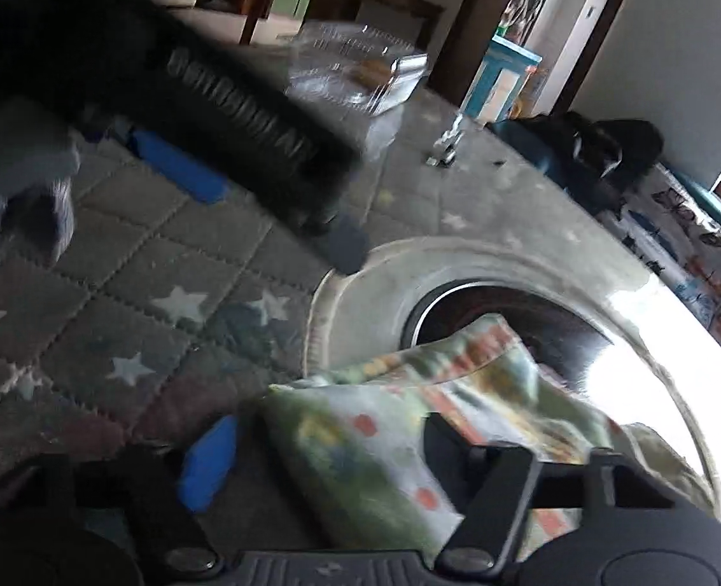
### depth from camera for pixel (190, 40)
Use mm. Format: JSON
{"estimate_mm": 80}

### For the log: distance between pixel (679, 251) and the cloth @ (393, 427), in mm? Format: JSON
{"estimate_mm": 1781}

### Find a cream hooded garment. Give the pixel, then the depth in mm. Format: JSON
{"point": null, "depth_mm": null}

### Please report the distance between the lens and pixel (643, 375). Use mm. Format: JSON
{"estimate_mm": 313}

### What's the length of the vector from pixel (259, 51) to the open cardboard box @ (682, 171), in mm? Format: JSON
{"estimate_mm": null}

